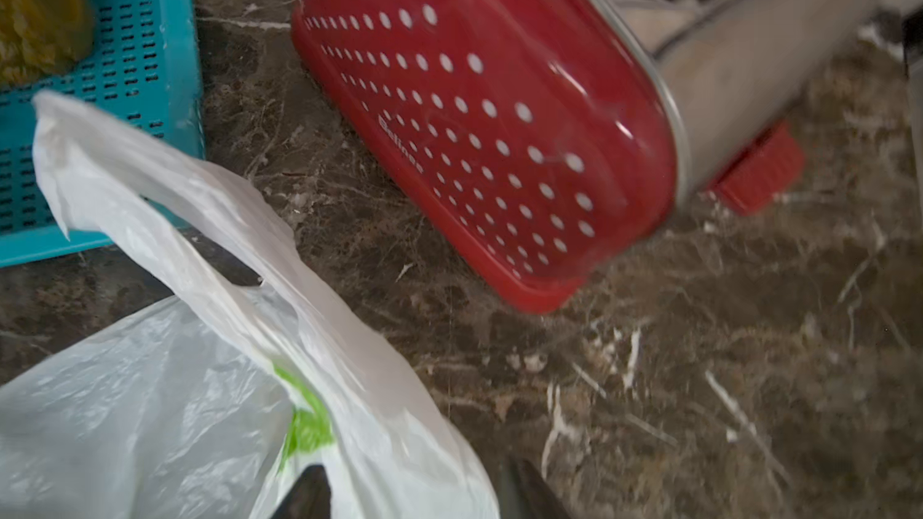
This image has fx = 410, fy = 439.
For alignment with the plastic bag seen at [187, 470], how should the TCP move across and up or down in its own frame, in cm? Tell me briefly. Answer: You'd move 14 cm to the left and 13 cm down.
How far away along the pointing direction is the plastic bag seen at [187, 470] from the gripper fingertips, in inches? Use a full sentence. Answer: Ignoring sideways offset, the plastic bag seen at [187, 470] is ahead of the fingertips along the gripper's axis by 4 in.
